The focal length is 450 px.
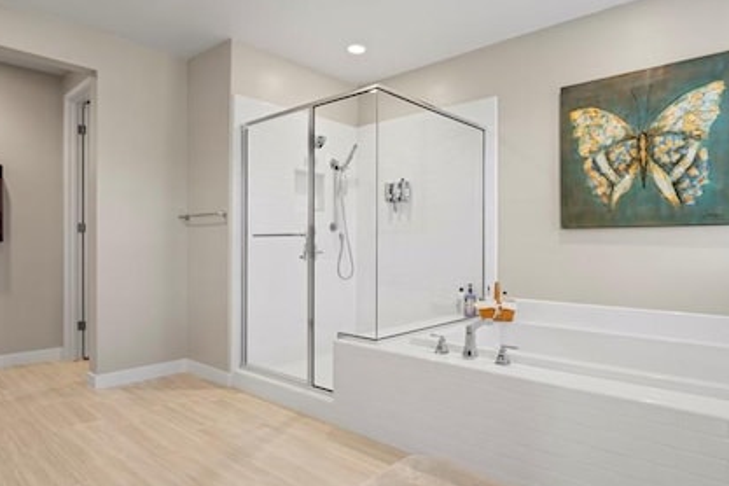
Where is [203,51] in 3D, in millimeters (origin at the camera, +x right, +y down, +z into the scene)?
(-1249, -1510, 3674)

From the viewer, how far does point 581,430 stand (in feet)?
5.54

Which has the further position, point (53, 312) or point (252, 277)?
point (53, 312)

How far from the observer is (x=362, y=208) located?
315 centimetres

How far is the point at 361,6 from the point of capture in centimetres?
288

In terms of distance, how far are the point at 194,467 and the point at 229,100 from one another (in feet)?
8.04

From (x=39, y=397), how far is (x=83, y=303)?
1.16m

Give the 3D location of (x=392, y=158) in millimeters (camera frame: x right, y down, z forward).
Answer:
(206, -583, 3110)

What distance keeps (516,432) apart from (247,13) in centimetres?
292

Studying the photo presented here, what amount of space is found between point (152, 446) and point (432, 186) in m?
2.30

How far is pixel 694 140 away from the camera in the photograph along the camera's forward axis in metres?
2.38

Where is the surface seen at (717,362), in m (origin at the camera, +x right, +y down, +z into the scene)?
(1.85, 0.62, 2.24)

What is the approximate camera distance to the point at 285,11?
299cm

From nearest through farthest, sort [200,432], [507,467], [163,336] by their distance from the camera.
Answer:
[507,467] < [200,432] < [163,336]

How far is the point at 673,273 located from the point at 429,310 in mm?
1478

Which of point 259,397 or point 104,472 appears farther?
point 259,397

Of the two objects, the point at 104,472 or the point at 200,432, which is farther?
the point at 200,432

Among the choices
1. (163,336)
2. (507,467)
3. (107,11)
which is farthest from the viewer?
(163,336)

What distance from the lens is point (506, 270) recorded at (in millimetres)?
3228

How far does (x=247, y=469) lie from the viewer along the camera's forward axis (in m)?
2.12

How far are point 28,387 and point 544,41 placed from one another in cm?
435

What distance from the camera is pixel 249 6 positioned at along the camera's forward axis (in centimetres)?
292

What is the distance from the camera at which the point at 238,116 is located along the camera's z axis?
343 cm
